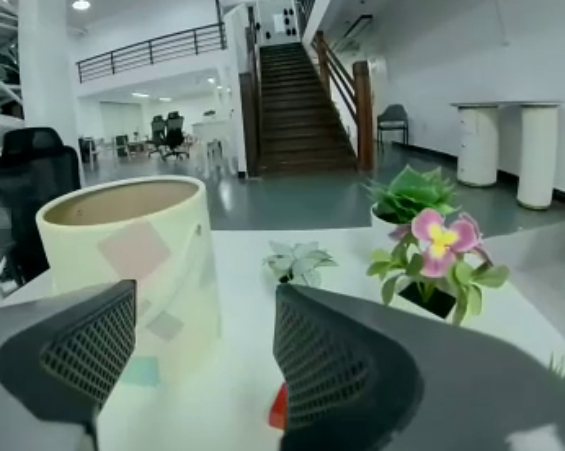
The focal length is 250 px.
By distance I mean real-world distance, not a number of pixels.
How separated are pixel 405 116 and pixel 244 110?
2.44 m

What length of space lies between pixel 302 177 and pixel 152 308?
277.3 cm

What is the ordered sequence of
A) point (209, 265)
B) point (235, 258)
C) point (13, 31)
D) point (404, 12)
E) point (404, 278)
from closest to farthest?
point (209, 265), point (404, 278), point (235, 258), point (13, 31), point (404, 12)

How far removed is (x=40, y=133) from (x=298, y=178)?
244.9cm

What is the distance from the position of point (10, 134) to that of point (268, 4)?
20.003 feet

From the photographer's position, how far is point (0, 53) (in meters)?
0.58

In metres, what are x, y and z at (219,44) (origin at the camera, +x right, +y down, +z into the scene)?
(-1.203, -3.986, 4.423)

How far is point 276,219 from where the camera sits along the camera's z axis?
193.0 centimetres

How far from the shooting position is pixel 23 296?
10.90 inches

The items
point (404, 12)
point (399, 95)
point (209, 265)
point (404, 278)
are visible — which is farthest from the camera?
point (399, 95)

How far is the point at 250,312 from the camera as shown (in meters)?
0.33

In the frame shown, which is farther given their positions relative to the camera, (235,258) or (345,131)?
(345,131)

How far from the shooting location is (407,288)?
0.29 m

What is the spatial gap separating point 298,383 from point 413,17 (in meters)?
3.91

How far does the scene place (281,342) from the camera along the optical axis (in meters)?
0.10

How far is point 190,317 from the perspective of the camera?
219mm

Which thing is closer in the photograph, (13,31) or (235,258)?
(235,258)

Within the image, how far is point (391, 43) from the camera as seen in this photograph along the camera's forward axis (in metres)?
3.12

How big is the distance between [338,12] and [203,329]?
430.5 cm

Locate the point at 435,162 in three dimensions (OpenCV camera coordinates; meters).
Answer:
(1.922, -0.676, 2.962)

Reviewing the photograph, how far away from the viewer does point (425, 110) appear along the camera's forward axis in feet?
9.82

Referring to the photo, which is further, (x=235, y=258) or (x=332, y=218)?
(x=332, y=218)

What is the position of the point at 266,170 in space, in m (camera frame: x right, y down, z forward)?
(-0.170, -0.641, 2.905)
